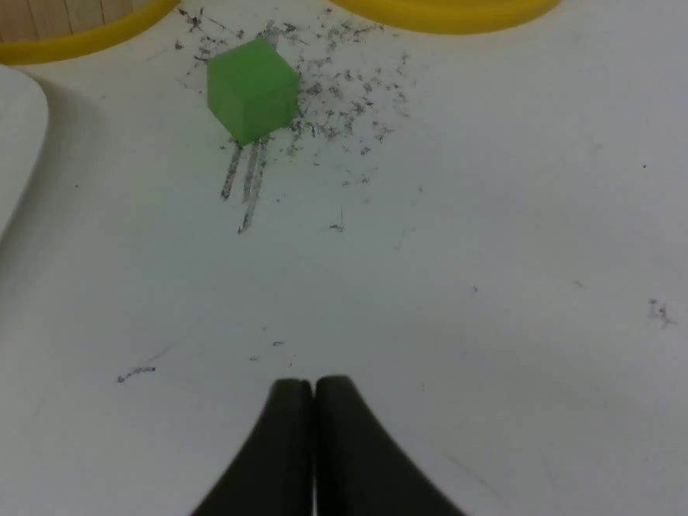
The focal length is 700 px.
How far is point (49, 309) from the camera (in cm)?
31.2
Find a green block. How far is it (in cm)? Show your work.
Pixel: (251, 77)
Opposite edges: (211, 110), (294, 70)
Size in the image = sqrt((294 - 211)^2 + (110 - 70)^2) = 92 px
Real size ≈ 4.9 cm
Distance = focal length * real size / size in the image = 700 * 4.9 / 92 = 37.3 cm
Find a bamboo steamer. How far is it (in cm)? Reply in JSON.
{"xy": [19, 8], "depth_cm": 35.6}
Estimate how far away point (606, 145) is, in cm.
39.0
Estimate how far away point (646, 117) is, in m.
0.404
